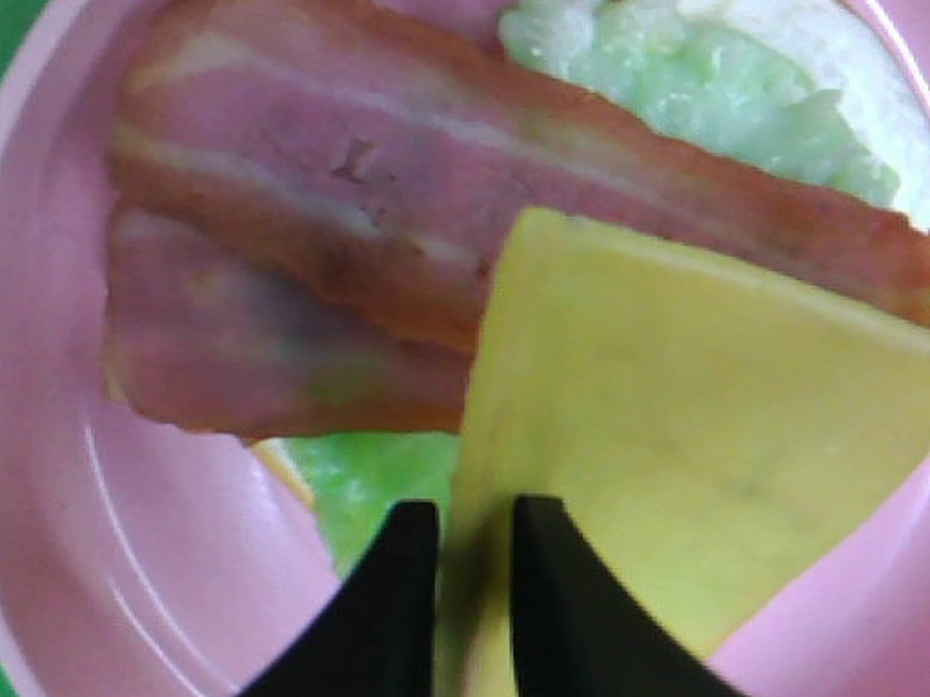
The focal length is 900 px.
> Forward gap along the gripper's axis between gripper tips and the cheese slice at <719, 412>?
0.019 m
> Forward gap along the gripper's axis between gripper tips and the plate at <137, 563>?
0.033 m
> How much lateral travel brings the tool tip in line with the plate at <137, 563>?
0.058 m left
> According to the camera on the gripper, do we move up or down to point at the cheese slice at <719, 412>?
up
